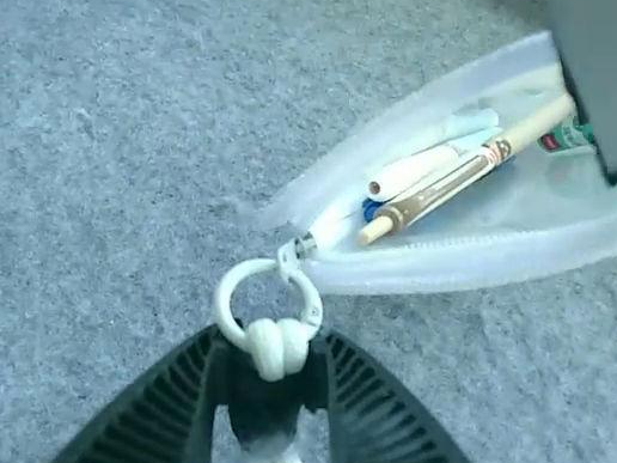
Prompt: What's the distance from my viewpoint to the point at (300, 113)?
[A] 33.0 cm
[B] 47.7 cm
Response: A

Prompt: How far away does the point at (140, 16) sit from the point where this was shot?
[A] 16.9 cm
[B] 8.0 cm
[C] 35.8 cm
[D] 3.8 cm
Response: C

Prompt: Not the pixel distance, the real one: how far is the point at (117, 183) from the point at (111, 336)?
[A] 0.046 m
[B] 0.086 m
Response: B

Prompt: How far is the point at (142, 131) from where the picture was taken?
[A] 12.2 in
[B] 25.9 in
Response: A

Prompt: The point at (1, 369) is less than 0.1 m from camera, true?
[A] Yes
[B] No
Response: B

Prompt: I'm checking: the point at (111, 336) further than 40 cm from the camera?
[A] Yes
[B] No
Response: B

